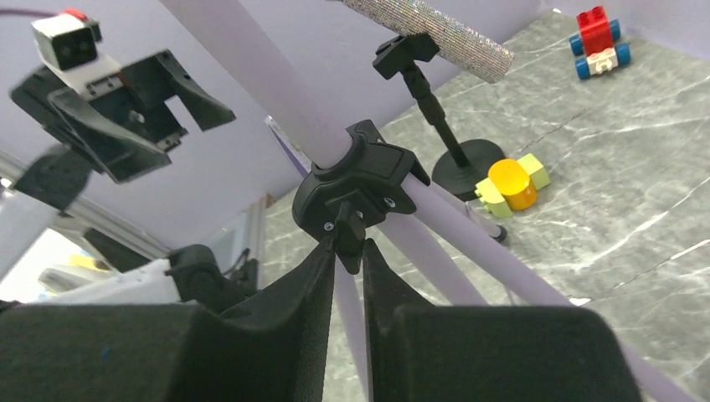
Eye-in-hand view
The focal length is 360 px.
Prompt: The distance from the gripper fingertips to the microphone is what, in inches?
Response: The fingertips are 11.5 in from the microphone.

